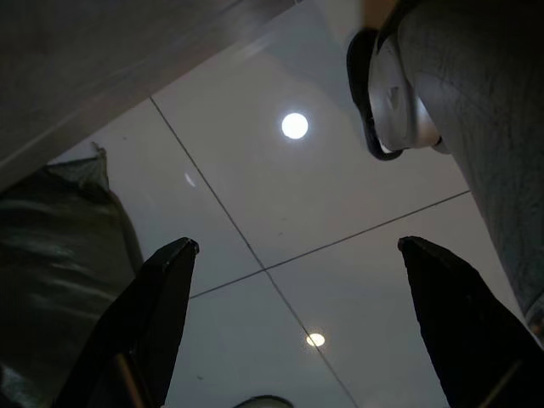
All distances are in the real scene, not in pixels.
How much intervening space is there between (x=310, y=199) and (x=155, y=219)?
31.8cm

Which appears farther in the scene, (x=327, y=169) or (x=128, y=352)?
(x=327, y=169)

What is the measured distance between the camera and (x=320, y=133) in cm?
59.0

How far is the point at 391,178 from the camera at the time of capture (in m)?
0.617

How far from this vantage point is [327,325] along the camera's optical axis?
793 mm

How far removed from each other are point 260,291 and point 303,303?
10.3 centimetres

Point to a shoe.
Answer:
(391,94)

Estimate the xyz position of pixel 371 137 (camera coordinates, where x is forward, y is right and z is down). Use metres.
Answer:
(0.565, 0.156, -0.107)

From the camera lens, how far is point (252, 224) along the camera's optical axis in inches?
26.82

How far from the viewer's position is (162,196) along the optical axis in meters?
0.665

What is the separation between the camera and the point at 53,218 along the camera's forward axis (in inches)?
22.95

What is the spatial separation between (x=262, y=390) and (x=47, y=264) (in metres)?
0.642

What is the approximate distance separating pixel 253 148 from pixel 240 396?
2.340ft

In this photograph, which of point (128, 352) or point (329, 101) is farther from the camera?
point (329, 101)

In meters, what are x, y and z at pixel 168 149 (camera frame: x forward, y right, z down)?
(0.620, -0.199, -0.096)

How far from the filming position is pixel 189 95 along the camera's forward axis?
57.4 cm

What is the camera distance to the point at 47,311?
539 mm

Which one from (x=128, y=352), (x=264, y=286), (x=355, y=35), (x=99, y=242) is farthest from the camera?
(x=264, y=286)
